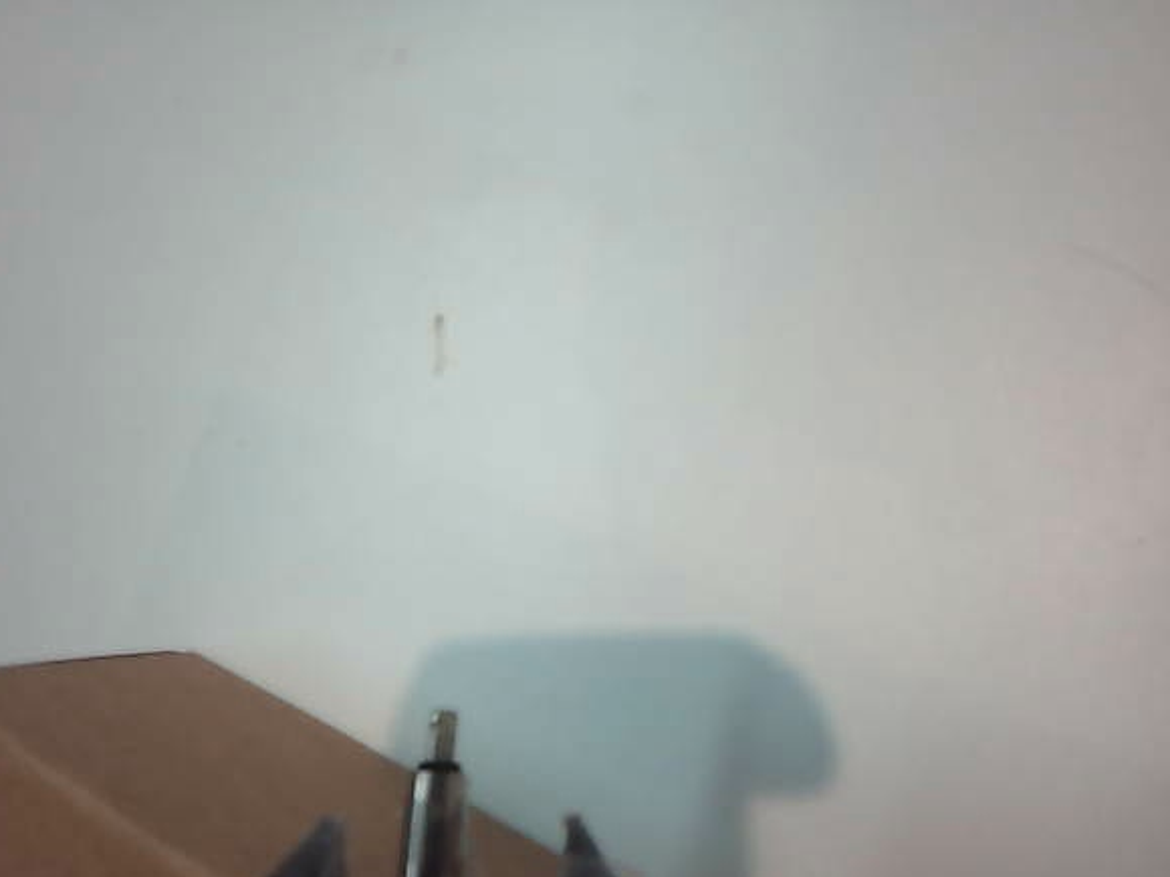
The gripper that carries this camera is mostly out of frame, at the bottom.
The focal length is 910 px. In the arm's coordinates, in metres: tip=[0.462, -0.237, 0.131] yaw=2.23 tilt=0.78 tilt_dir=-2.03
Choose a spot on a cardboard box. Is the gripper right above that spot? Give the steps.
Cardboard box: at (91, 811)
Where the gripper would land: (674, 766)
Offset right in the image ≈ -0.070 m
Offset up in the image ≈ -0.004 m
Image right, in the arm's axes = (cos(yaw), sin(yaw)) = (cos(2.23), sin(2.23)) = (-0.612, 0.790)
Image up, in the arm's axes = (-sin(yaw), cos(yaw)) = (-0.790, -0.612)
Move = offset right × image right + offset up × image up = -0.070 × (-0.612, 0.790) + (-0.004) × (-0.790, -0.612) = (0.046, -0.053) m
New position = tip + move = (0.462, -0.237) + (0.046, -0.053) = (0.508, -0.290) m
Length of the move = √(0.046² + (-0.053)²) = 0.070 m
Lined up (within 0.02 m)? 0.070 ≥ 0.02, so no
